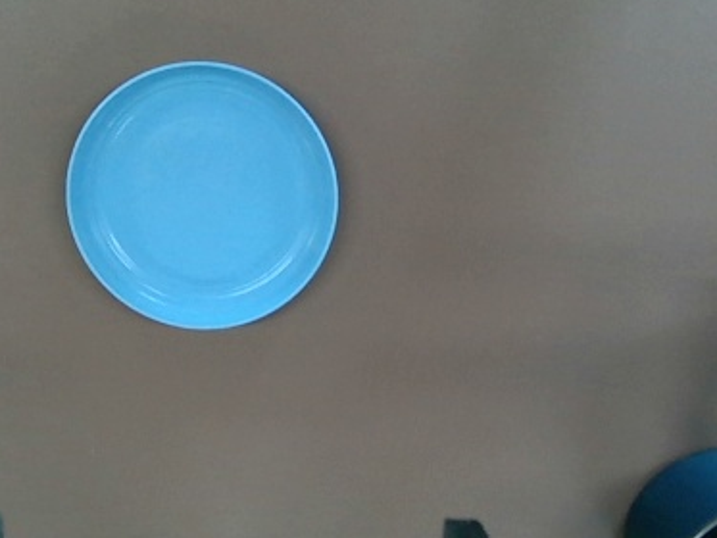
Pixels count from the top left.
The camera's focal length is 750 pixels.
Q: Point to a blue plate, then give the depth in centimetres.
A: (202, 196), 55.8cm
